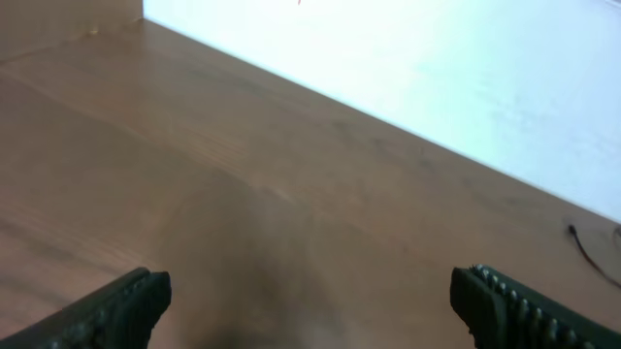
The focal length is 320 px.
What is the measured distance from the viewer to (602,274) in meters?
0.565

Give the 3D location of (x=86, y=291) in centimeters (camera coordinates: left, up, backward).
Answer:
(22.0, -11.3, -30.3)

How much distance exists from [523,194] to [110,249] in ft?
2.492

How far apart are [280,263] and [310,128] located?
303mm

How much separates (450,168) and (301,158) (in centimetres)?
33.4

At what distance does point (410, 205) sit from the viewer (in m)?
0.541

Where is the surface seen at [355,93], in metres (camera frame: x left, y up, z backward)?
(-0.095, 0.183, -0.708)

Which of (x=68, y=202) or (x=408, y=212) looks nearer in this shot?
(x=68, y=202)

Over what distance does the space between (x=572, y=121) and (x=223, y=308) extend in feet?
2.396

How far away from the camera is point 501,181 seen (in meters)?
0.688

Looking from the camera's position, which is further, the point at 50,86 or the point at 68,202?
the point at 50,86

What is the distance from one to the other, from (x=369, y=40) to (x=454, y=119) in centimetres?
25.3

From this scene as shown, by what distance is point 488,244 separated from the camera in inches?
20.87

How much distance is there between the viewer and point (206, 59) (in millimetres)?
680

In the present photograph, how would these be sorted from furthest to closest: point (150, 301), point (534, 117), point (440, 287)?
point (534, 117) → point (440, 287) → point (150, 301)

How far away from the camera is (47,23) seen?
0.533 meters

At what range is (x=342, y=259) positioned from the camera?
16.48 inches

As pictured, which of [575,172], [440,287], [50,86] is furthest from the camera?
[575,172]

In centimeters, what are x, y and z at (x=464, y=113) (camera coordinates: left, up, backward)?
(-32.4, 13.1, -67.3)

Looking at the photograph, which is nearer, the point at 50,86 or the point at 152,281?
the point at 152,281

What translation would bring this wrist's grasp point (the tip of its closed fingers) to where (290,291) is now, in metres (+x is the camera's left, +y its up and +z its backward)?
(0.025, -0.102, -0.271)

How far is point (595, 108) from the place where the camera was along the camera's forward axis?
60.4cm

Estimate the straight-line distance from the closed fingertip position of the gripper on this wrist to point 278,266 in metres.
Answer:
0.301

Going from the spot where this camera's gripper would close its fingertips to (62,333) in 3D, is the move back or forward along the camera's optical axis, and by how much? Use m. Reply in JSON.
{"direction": "back", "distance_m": 0.038}

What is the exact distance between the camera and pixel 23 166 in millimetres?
375

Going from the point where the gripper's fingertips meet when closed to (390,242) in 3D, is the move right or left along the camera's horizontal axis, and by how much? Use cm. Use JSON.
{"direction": "right", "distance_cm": 11.5}

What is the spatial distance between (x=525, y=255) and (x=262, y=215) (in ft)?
1.496
